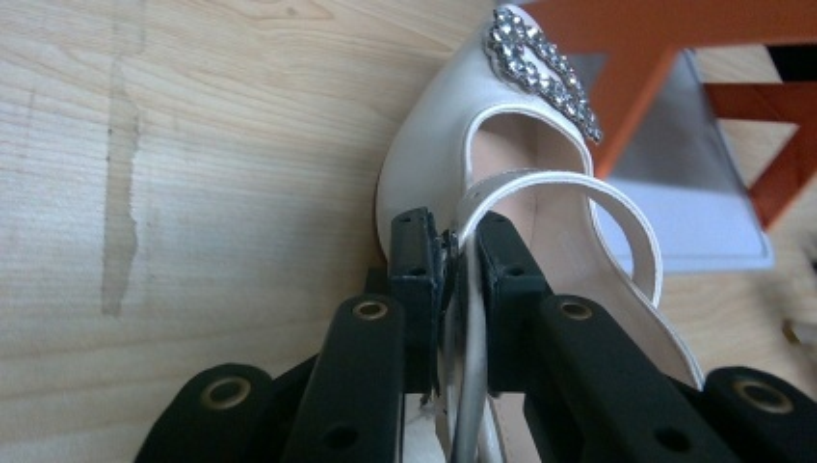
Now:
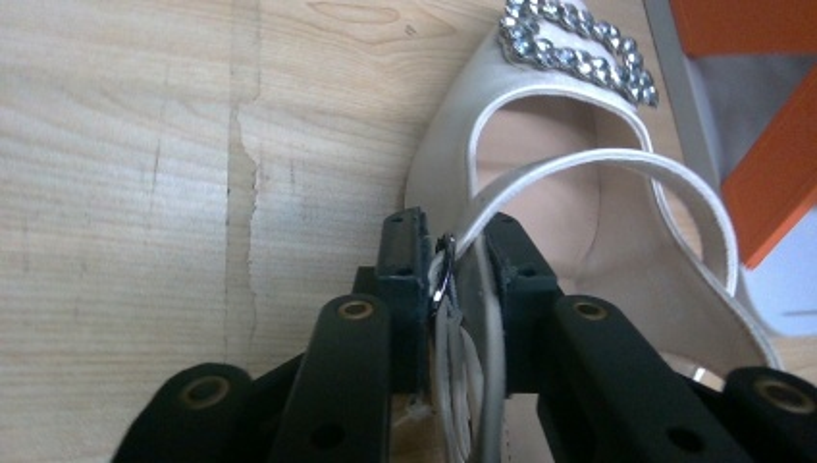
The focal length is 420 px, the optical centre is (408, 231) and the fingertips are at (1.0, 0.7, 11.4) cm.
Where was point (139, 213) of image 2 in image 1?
[11, 143]
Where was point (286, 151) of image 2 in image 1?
[168, 101]
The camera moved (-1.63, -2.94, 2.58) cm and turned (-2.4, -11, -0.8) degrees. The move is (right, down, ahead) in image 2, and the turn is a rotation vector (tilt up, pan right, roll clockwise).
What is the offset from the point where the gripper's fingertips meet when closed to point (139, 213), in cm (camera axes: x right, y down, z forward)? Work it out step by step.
In image 1: (11, 143)
Lens distortion: small
With the camera's turn undone = (11, 143) rotated by (2.4, 11, 0.8) degrees = (140, 134)
Disparity in y = 134 − 213 = -79 px
Pixels from centre = 134 − 231 = -97 px
Depth = (focal length × move down − pixels from centre × move ahead) ÷ disparity = (420 × (-2.94) − (-97) × 2.58) ÷ (-79) = (-1234.8 − (-250.26)) ÷ (-79) = -984.54 ÷ (-79) = 12.5 cm
Right of the camera = (x − centre x) × depth ÷ focal length = (139 − 408) × 12.5 ÷ 420 = -8.0 cm
Down from the camera = (y − centre y) × depth ÷ focal length = (213 − 231) × 12.5 ÷ 420 = -0.5 cm
From the fingertips = (right, down, depth) − fingertips = (-8.0, -0.5, 12.5) − (1.0, 0.7, 11.4) = (-9.0, -1.2, 1.1) cm
If I closed now, would that point be between the fingertips? no
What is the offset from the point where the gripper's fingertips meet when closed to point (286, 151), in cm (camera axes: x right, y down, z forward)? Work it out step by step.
In image 1: (168, 101)
Lens distortion: small
With the camera's turn undone = (168, 101) rotated by (2.4, 11, 0.8) degrees = (265, 91)
Disparity in y = 91 − 151 = -60 px
Pixels from centre = 91 − 231 = -140 px
Depth = (focal length × move down − pixels from centre × move ahead) ÷ disparity = (420 × (-2.94) − (-140) × 2.58) ÷ (-60) = (-1234.8 − (-361.2)) ÷ (-60) = -873.6 ÷ (-60) = 14.6 cm
Right of the camera = (x − centre x) × depth ÷ focal length = (286 − 408) × 14.6 ÷ 420 = -4.2 cm
Down from the camera = (y − centre y) × depth ÷ focal length = (151 − 231) × 14.6 ÷ 420 = -2.8 cm
From the fingertips = (right, down, depth) − fingertips = (-4.2, -2.8, 14.6) − (1.0, 0.7, 11.4) = (-5.2, -3.5, 3.2) cm
If I closed now, would that point be between the fingertips? no
